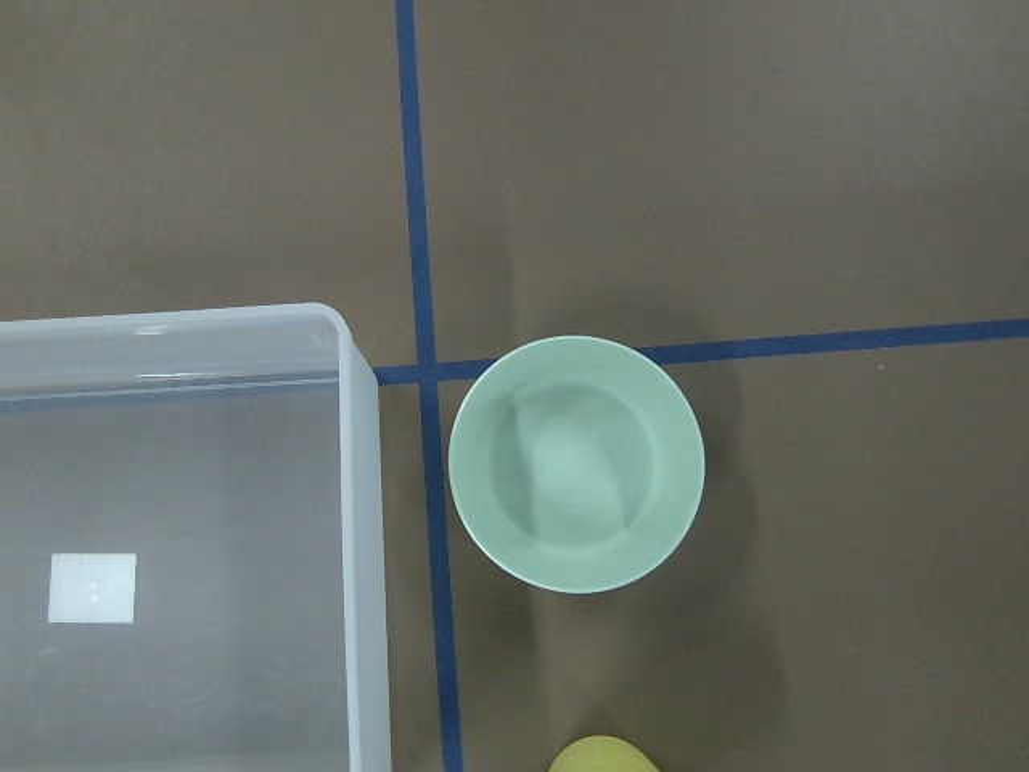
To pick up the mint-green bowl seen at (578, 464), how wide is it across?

12.0 centimetres.

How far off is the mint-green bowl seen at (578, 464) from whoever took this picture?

39.2 centimetres.

